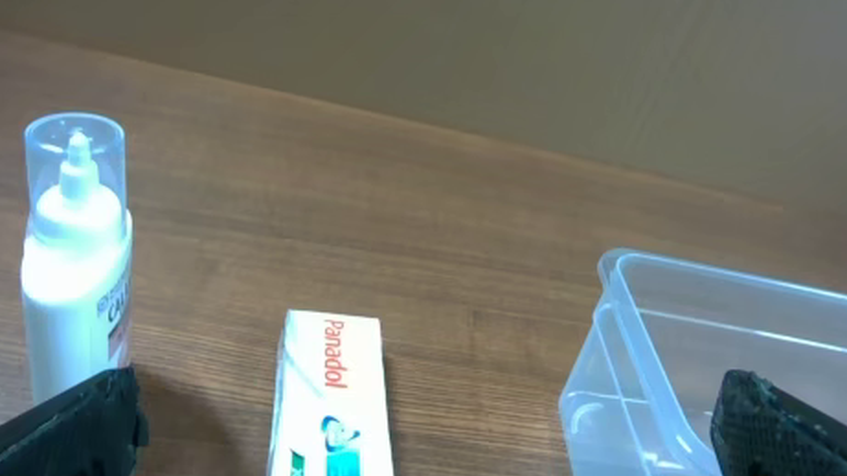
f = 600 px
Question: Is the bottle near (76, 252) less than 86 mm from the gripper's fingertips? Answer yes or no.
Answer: no

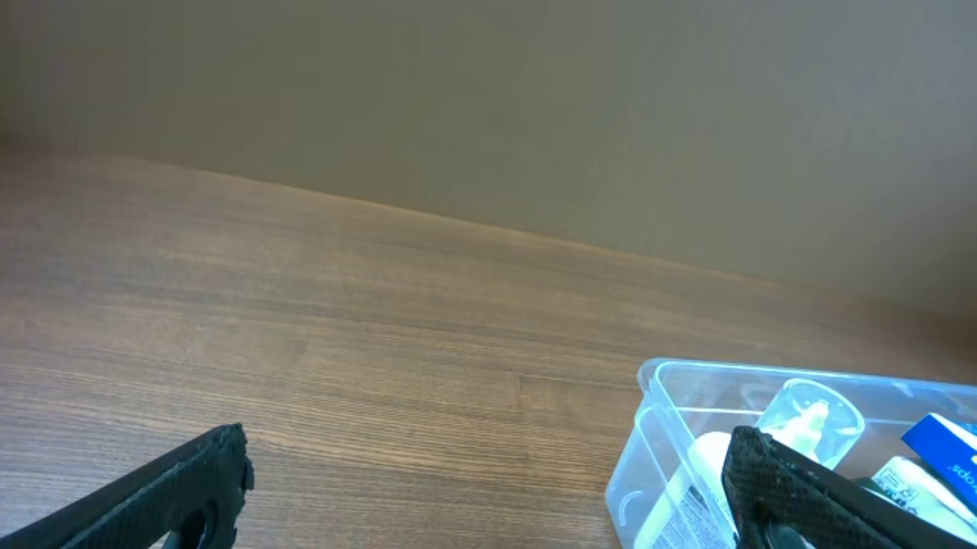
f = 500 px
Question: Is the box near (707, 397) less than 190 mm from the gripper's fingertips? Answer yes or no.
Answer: no

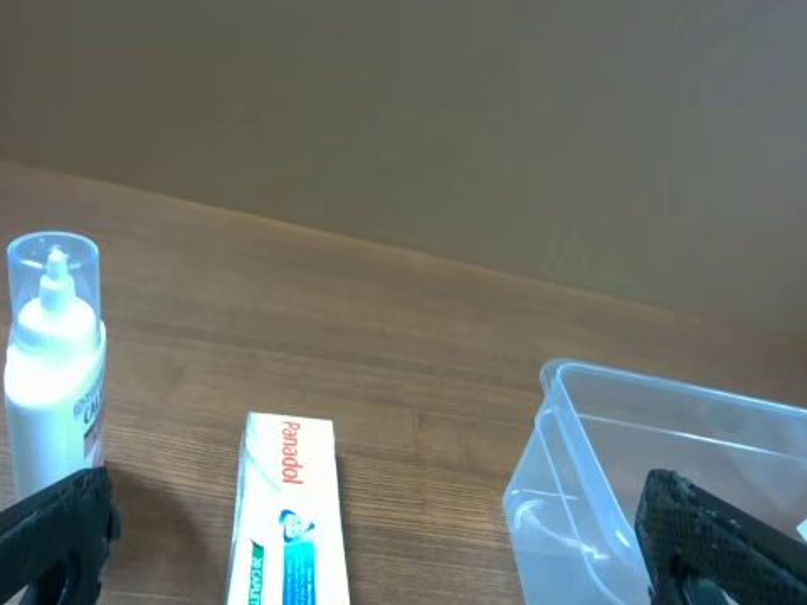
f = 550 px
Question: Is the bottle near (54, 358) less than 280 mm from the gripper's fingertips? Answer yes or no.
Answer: yes

